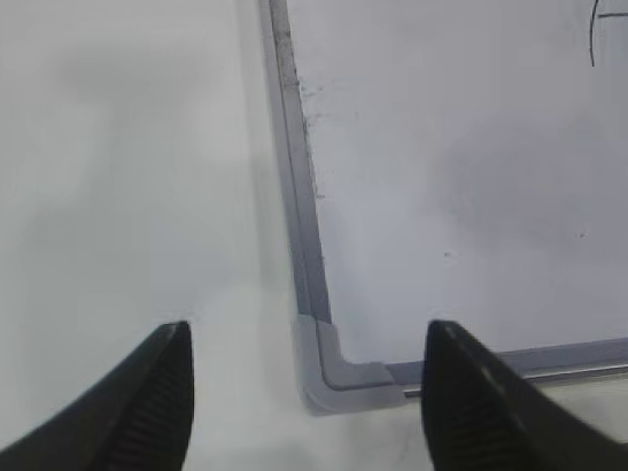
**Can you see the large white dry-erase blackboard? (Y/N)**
Y

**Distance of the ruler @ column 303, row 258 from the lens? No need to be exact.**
This image doesn't seem to have a ruler in it.

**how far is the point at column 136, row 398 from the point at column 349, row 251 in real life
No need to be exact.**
It comes to 221mm.

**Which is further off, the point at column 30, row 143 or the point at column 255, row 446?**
The point at column 30, row 143 is the farther one.

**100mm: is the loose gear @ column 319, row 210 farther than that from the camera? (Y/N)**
I can't spot any loose gear.

